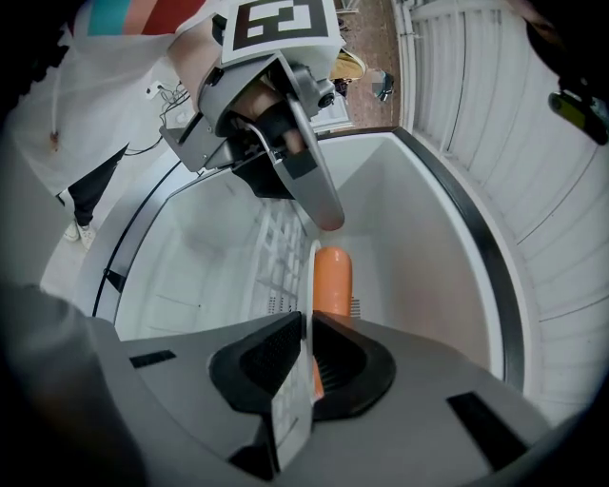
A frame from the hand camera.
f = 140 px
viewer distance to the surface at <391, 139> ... 128 millimeters.
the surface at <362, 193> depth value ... 203 millimeters.
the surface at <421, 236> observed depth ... 110 millimeters.
